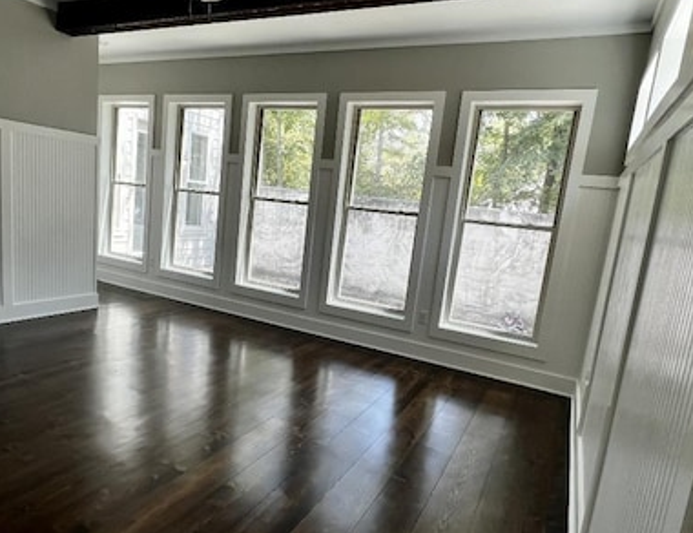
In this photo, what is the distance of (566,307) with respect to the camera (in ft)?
12.8

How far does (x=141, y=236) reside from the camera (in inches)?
235

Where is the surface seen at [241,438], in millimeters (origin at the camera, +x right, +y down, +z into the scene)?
(-592, 954, 2607)

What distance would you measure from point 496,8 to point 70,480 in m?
3.80

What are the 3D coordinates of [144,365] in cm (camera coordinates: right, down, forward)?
(-152, 74, 347)

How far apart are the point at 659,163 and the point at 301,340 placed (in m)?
3.35

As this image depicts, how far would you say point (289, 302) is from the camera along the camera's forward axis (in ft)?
16.3

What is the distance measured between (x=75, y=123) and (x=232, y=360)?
8.98ft

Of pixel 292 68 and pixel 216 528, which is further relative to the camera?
pixel 292 68

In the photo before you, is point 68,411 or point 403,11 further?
point 403,11

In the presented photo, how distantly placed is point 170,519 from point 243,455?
0.58 meters

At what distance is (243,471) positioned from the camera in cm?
230

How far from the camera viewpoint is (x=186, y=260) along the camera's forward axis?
18.7ft

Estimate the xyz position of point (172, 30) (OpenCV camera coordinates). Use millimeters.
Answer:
(-1660, -2210, 4504)

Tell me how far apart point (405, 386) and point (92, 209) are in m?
3.51

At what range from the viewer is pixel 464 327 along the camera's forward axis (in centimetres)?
430

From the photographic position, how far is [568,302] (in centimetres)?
389

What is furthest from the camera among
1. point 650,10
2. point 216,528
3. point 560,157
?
point 560,157

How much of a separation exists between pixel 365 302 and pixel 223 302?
1.65 meters

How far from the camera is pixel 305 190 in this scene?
195 inches

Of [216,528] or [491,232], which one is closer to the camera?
[216,528]

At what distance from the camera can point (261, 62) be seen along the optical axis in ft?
16.2

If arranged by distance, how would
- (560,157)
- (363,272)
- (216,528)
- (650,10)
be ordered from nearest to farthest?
(216,528), (650,10), (560,157), (363,272)
